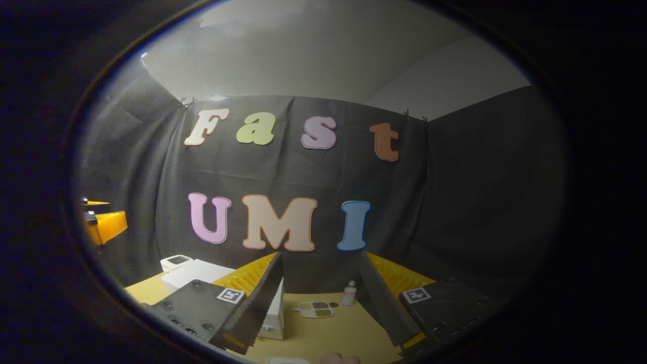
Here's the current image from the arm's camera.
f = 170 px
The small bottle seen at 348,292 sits 62 cm from the camera.
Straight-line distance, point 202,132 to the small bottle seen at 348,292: 129 cm.
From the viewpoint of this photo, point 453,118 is 68 cm away.
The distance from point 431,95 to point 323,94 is 162 cm.
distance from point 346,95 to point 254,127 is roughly 182 cm
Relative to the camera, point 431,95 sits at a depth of 91 cm.
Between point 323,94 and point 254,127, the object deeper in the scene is point 323,94.
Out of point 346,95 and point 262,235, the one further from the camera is point 346,95.
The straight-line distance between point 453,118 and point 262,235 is 134 cm.
